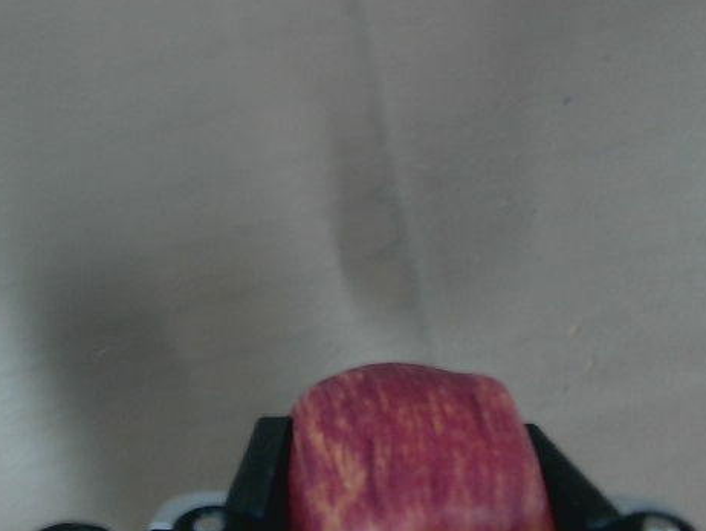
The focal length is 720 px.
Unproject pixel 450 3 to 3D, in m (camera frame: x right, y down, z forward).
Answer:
(0.031, -0.083, 0.224)

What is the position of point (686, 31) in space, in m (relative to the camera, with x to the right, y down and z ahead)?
(0.110, -0.077, 0.233)

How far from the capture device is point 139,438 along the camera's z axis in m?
0.245

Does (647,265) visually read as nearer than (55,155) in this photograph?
No

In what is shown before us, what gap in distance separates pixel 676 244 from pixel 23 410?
0.751ft

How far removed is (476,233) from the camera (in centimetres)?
24.1

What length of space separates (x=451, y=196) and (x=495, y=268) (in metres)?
0.029

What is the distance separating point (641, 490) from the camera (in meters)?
0.268

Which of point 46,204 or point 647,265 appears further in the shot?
point 647,265

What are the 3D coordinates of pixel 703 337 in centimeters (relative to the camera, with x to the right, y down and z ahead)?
(12.4, 2.5, 25.7)

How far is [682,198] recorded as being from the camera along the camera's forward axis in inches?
9.66

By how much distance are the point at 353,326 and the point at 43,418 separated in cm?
10.9

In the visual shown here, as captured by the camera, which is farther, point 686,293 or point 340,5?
point 686,293

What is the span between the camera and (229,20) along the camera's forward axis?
0.718ft

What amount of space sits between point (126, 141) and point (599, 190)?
157 mm

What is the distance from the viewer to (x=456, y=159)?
0.771 ft

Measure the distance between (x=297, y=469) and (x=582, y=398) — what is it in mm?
152

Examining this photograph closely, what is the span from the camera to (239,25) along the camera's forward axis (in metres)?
0.219

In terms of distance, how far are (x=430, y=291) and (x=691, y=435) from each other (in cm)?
11.2

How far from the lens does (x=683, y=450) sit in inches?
10.47

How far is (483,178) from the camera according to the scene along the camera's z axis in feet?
0.778
